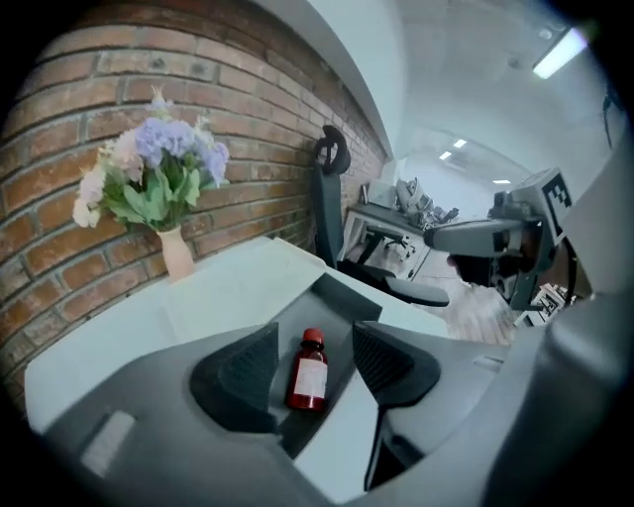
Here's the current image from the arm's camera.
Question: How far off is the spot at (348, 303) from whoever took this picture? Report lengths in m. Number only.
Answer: 0.270

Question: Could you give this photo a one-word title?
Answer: Reaching

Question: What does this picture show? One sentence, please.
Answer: A wide-angle view from a robot gripper shows its two dark jaws on either side of a small red-capped bottle, with a white table, a vase of flowers by a brick wall and a room with a dark chair beyond.

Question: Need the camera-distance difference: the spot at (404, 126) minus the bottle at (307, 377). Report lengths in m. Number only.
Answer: 1.493

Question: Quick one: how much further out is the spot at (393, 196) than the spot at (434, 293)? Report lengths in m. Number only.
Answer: 1.003

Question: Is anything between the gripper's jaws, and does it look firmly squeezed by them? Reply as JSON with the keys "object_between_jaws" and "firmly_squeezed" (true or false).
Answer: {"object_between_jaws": "small reddish-brown bottle with a red cap", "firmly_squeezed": false}

